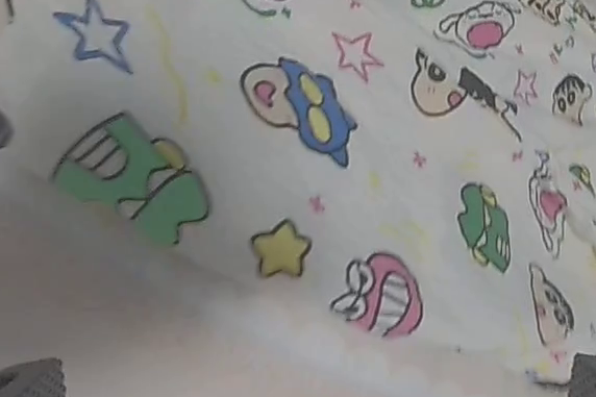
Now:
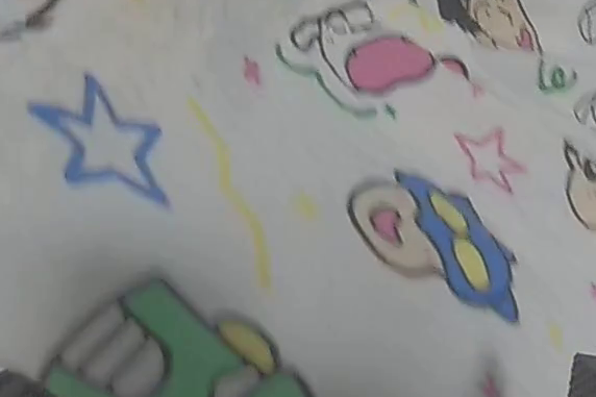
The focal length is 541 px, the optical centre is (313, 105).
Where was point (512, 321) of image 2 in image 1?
[342, 165]
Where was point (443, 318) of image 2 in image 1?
[291, 155]
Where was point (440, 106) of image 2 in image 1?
[324, 12]
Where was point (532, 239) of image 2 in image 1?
[374, 114]
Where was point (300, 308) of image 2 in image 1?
[202, 138]
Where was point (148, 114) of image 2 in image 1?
[122, 15]
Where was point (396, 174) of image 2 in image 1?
[279, 59]
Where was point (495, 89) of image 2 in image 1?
[369, 3]
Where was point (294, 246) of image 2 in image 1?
[203, 101]
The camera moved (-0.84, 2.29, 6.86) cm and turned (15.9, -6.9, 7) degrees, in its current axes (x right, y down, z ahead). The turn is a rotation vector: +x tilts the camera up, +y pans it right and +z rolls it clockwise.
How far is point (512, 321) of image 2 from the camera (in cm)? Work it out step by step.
In image 1: (342, 165)
Lens distortion: too large to triangulate
Depth ≈ 12.9 cm
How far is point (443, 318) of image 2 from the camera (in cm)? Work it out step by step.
In image 1: (291, 155)
Lens distortion: too large to triangulate
Depth ≈ 11.7 cm
